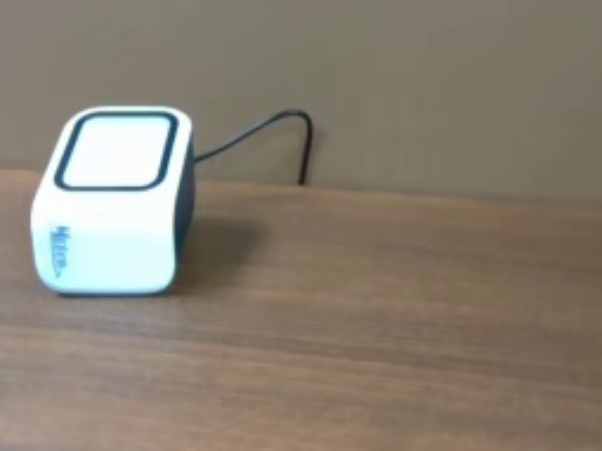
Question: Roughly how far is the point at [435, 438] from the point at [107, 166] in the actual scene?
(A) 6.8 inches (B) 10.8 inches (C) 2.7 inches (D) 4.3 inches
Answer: B

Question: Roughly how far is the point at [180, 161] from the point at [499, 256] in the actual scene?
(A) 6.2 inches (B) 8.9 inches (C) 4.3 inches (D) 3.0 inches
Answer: B

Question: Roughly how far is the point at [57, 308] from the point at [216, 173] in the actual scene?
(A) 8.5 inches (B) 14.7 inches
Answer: A

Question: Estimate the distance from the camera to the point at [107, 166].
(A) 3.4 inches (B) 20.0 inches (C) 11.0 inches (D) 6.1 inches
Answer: B

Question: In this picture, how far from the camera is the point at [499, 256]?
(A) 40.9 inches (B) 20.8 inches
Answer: B

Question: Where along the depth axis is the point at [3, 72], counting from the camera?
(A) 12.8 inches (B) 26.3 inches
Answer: B

